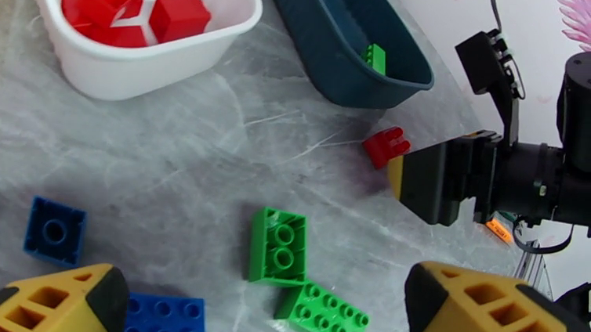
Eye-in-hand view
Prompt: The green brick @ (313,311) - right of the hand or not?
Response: Yes.

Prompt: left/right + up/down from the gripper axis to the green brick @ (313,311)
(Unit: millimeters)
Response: right: 26; down: 102

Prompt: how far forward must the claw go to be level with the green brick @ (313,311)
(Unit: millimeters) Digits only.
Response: 48

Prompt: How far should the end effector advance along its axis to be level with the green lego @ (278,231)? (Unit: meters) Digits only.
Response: 0.09

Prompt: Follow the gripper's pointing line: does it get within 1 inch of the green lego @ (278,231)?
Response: No.

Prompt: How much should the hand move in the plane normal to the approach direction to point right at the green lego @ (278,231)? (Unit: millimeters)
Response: right: 5; down: 73

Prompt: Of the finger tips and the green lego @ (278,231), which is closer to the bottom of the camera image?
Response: The finger tips.

